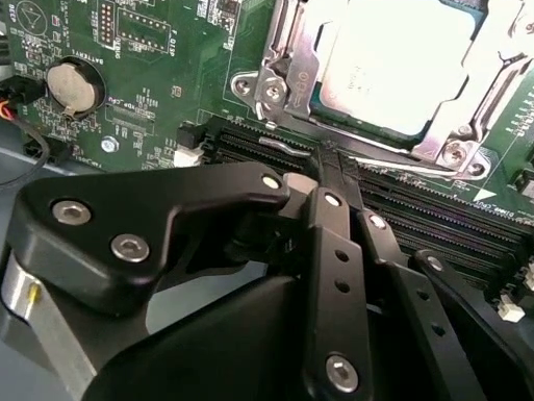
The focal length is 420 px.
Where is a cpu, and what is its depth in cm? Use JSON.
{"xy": [409, 50], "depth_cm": 13.1}
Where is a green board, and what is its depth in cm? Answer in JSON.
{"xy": [124, 14], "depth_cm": 14.8}
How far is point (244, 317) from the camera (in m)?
0.074
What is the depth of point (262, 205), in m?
0.104
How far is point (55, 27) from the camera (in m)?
0.156
